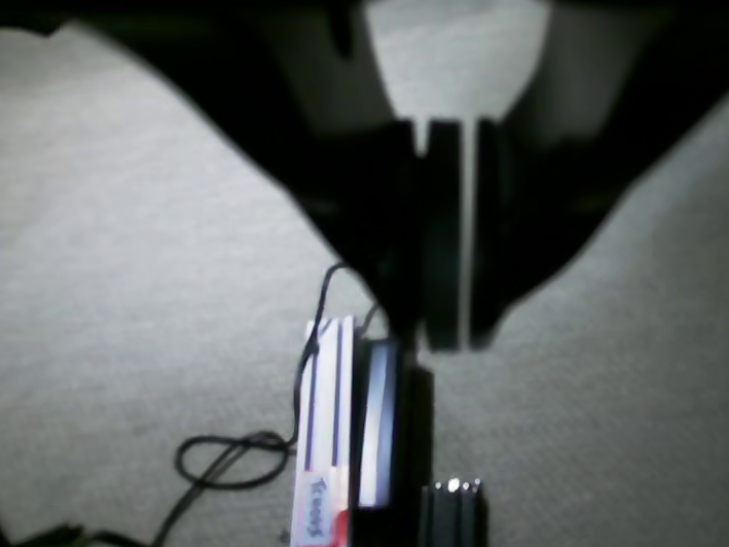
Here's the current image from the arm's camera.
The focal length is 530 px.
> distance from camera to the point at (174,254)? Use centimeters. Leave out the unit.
85.4
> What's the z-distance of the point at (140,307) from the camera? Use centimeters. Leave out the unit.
81.9
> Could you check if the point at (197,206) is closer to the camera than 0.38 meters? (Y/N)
N.
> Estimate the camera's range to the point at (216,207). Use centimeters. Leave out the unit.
88.6
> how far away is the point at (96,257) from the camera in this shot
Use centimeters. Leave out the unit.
88.3
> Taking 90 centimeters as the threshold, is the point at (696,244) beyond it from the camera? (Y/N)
N.
